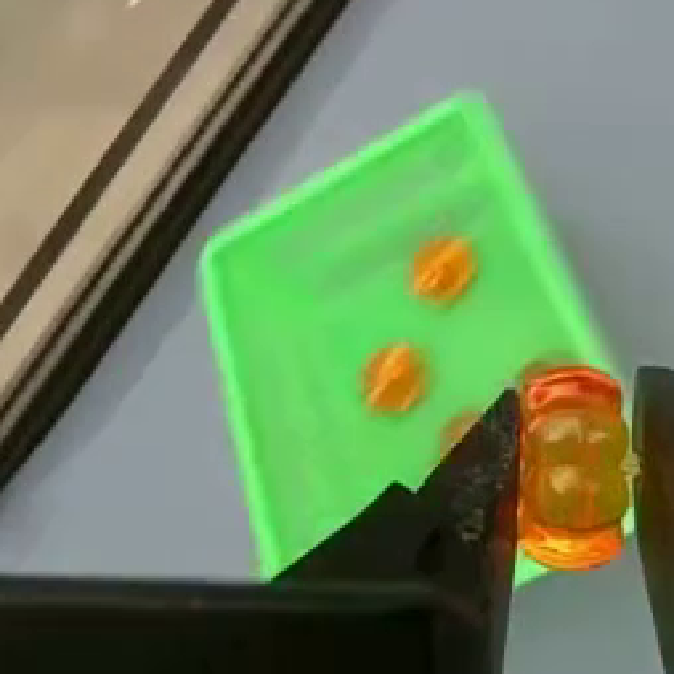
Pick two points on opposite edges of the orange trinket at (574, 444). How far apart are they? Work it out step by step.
Real size: about 2.3 cm
Opposite edges: (574, 364), (574, 569)
Apparent size = 569 - 364 = 205 px
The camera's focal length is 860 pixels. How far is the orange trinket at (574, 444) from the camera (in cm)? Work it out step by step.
Distance from the camera = focal length * real size / apparent size = 860 * 2.3 / 205 = 9.6 cm
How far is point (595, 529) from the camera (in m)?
0.095
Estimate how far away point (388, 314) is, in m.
0.331
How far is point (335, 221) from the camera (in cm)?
30.9
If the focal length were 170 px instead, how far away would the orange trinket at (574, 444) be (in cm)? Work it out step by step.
Distance from the camera = focal length * real size / apparent size = 170 * 2.3 / 205 = 1.9 cm
